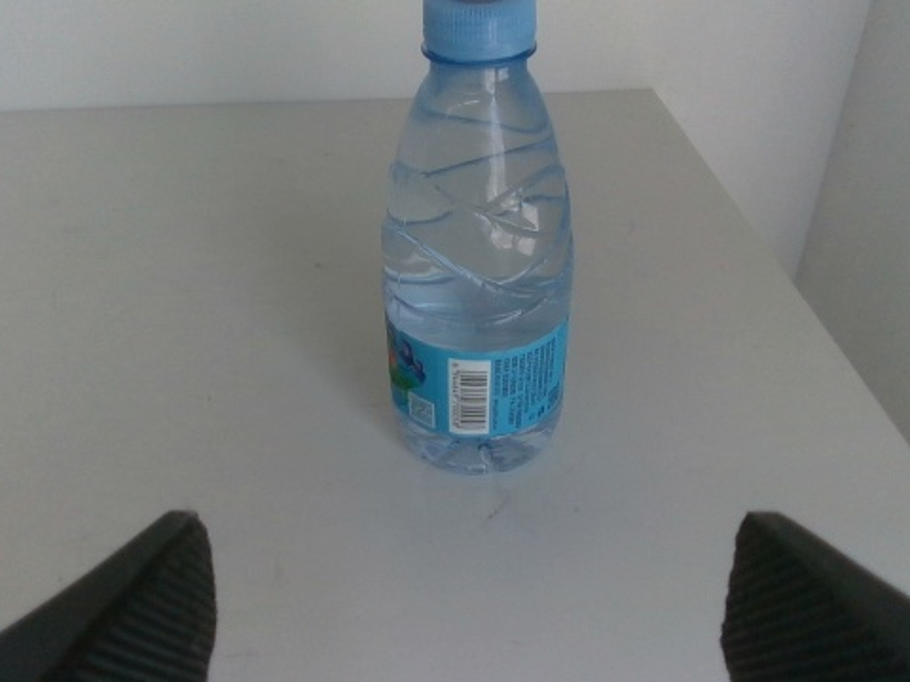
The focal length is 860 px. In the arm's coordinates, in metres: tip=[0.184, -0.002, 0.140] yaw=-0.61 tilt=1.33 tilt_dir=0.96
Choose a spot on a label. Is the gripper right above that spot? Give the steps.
Label: pixel (469, 394)
Where the gripper would land: below the picture
Error right in the picture ≈ 0.006 m
Error up in the picture ≈ 0.147 m
Picture right, in the arm's axes = (cos(yaw), sin(yaw)) = (cos(-0.61), sin(-0.61)) = (0.820, -0.573)
Picture up, in the arm's axes = (-sin(yaw), cos(yaw)) = (0.573, 0.820)
Move = error right * picture right + error up * picture up = 0.006 * (0.820, -0.573) + 0.147 * (0.573, 0.820) = (0.089, 0.117) m
Target = tip + move = (0.184, -0.002) + (0.089, 0.117) = (0.273, 0.115) m
Length of the move = sqrt(0.089^2 + 0.117^2) = 0.147 m
Lined up (within 0.02 m)? 0.147 >= 0.02, so no
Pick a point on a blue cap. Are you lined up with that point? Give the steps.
Blue cap: pixel (455, 40)
Where the gripper would land: below the picture
Error right in the picture ≈ 0.001 m
Error up in the picture ≈ 0.158 m
Picture right, in the arm's axes = (cos(yaw), sin(yaw)) = (cos(-0.61), sin(-0.61)) = (0.820, -0.573)
Picture up, in the arm's axes = (-sin(yaw), cos(yaw)) = (0.573, 0.820)
Move = error right * picture right + error up * picture up = 0.001 * (0.820, -0.573) + 0.158 * (0.573, 0.820) = (0.091, 0.129) m
Target = tip + move = (0.184, -0.002) + (0.091, 0.129) = (0.275, 0.127) m
Length of the move = sqrt(0.091^2 + 0.129^2) = 0.158 m
Lined up (within 0.02 m)? 0.158 >= 0.02, so no
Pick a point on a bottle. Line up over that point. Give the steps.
Bottle: pixel (476, 228)
Where the gripper would land: below the picture
Error right in the picture ≈ 0.007 m
Error up in the picture ≈ 0.152 m
Picture right, in the arm's axes = (cos(yaw), sin(yaw)) = (cos(-0.61), sin(-0.61)) = (0.820, -0.573)
Picture up, in the arm's axes = (-sin(yaw), cos(yaw)) = (0.573, 0.820)
Move = error right * picture right + error up * picture up = 0.007 * (0.820, -0.573) + 0.152 * (0.573, 0.820) = (0.093, 0.121) m
Target = tip + move = (0.184, -0.002) + (0.093, 0.121) = (0.277, 0.119) m
Length of the move = sqrt(0.093^2 + 0.121^2) = 0.153 m
Lined up before moving (within 0.02 m)? 0.153 >= 0.02, so no
